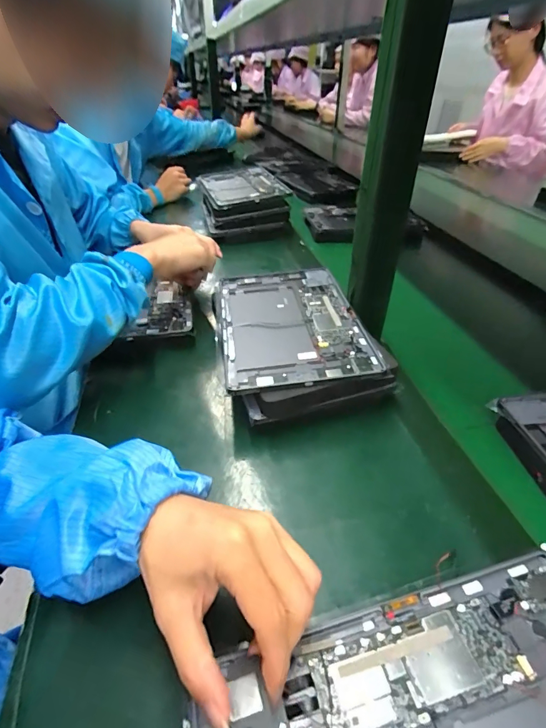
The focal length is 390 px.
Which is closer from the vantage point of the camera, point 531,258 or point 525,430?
point 525,430

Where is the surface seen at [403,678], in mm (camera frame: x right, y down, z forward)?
(76, 183, 224)

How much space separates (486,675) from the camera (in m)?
0.224

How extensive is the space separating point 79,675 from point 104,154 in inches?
40.11

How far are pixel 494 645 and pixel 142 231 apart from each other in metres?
0.704

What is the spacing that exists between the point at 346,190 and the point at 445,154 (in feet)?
2.553

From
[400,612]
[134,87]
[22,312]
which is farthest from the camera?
[134,87]

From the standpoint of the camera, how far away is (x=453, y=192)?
48.43 inches

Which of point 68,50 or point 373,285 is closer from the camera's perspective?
point 68,50

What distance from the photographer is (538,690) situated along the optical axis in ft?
0.716

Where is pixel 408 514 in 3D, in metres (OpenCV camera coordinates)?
(0.118, 0.132, 0.336)

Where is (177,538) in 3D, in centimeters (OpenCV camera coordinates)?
(-5.4, 9.9, 21.9)

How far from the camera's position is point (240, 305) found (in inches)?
20.85

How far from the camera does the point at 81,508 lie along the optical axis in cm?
25.4

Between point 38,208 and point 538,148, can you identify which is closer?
point 38,208

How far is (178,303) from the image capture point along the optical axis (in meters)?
0.582

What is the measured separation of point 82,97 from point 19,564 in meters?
0.664

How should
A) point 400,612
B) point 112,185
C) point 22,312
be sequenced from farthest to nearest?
point 112,185, point 22,312, point 400,612

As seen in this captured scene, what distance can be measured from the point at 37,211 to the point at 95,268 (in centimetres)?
21.1

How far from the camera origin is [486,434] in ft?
1.379

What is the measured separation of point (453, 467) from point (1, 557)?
0.379 meters

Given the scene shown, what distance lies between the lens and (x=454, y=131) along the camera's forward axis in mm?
1703

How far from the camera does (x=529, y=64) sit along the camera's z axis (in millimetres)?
1605
